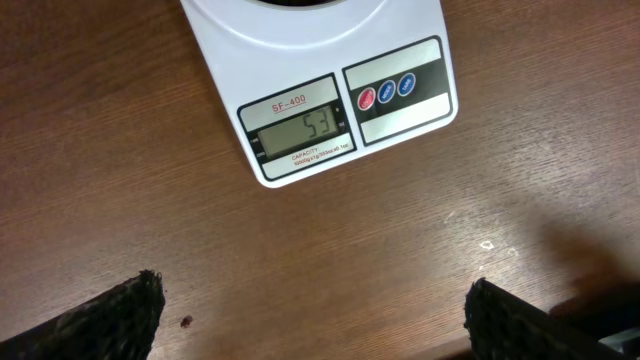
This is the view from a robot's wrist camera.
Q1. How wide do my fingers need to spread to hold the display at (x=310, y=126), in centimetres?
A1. 1.8 centimetres

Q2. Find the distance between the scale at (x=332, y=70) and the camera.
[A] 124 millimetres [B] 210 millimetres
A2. [B]

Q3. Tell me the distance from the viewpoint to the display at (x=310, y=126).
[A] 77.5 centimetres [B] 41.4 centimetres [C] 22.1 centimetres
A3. [C]

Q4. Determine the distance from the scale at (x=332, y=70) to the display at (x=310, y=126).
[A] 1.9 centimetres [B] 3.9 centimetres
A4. [B]

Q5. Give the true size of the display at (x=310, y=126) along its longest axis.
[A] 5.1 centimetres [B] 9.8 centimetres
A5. [A]

